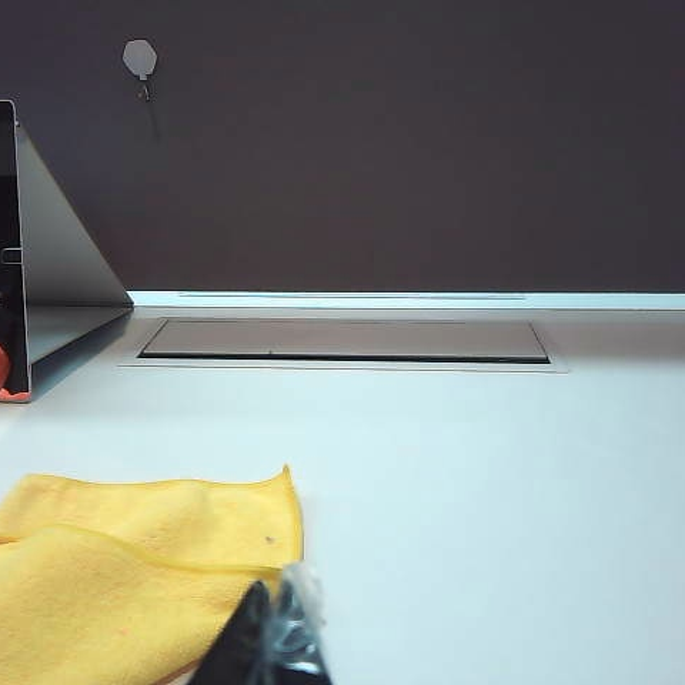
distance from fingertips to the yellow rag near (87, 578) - 25 centimetres
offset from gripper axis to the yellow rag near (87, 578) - left 11 centimetres, down 17 centimetres
